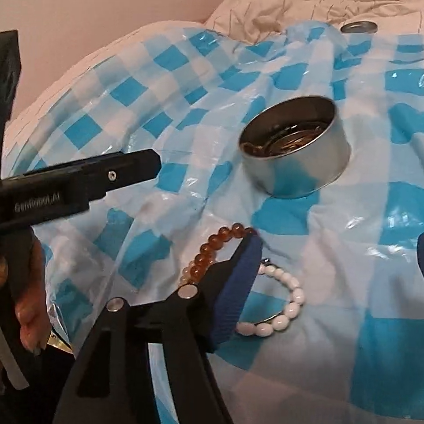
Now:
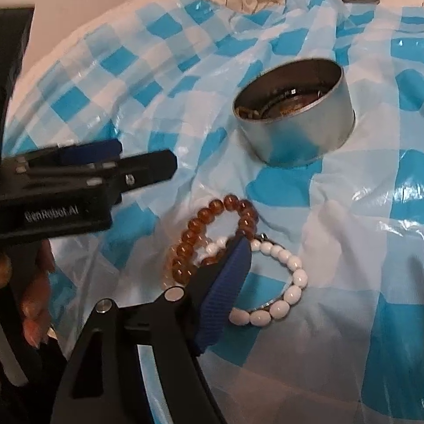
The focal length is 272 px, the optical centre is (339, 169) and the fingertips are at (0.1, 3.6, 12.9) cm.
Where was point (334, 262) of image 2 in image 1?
[328, 283]
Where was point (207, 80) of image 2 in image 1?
[214, 115]
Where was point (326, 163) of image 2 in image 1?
[323, 195]
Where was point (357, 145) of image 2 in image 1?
[351, 178]
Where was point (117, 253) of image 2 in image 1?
[134, 274]
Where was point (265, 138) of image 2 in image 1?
[268, 172]
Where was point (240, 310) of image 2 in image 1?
[246, 323]
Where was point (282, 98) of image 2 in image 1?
[283, 133]
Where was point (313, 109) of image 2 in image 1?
[311, 146]
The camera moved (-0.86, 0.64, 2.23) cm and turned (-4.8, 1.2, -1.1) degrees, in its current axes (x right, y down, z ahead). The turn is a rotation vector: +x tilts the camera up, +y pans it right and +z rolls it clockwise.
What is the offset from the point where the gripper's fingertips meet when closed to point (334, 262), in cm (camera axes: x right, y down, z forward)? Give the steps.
In image 1: (328, 283)
Lens distortion: too large to triangulate
Depth ≈ 13.5 cm
Right of the camera ≈ -0.3 cm
Down from the camera ≈ 4.8 cm
Offset = (right, down, depth) − fingertips = (-0.3, 4.8, 13.5) − (0.1, 3.6, 12.9) = (-0.4, 1.2, 0.6) cm
Between the fingers? maybe
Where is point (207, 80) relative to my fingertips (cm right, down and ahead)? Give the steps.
In image 1: (214, 115)
Lens distortion: too large to triangulate
Depth ≈ 28.2 cm
Right of the camera ≈ -15.6 cm
Down from the camera ≈ -10.5 cm
Offset = (right, down, depth) − fingertips = (-15.6, -10.5, 28.2) − (0.1, 3.6, 12.9) = (-15.7, -14.1, 15.3) cm
Between the fingers? no
